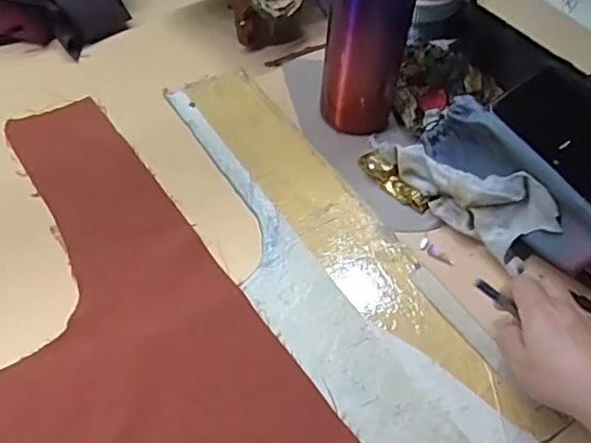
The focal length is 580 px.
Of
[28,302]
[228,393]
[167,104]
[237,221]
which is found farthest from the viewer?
[167,104]

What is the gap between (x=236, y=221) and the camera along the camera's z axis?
19.78 inches

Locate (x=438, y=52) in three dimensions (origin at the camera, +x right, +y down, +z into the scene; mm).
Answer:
(143, -169, 581)

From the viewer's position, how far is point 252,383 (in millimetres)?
402

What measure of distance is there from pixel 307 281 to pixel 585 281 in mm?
227

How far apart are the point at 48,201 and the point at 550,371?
16.48 inches

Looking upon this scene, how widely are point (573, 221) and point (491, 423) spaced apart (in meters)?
0.169

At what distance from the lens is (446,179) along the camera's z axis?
19.52 inches

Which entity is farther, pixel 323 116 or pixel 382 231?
pixel 323 116

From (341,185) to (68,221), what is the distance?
24.2 centimetres

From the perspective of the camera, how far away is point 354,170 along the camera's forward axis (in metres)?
0.544

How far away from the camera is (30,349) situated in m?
0.420

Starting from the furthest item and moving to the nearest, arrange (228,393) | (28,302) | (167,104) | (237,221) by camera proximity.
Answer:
(167,104) > (237,221) > (28,302) > (228,393)

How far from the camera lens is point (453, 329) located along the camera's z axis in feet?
1.460

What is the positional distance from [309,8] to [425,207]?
12.20 inches

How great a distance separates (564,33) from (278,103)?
0.899 feet

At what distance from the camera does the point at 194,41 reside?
66.0 centimetres

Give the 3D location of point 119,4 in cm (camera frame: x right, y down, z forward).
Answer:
(-20.1, -24.8, 65.9)

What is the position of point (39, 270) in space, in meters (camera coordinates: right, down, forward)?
(-0.205, 0.039, 0.464)

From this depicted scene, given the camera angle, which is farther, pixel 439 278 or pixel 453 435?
pixel 439 278

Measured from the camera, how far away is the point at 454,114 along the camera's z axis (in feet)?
1.604

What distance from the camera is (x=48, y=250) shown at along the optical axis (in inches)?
18.74

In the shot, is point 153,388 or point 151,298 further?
point 151,298
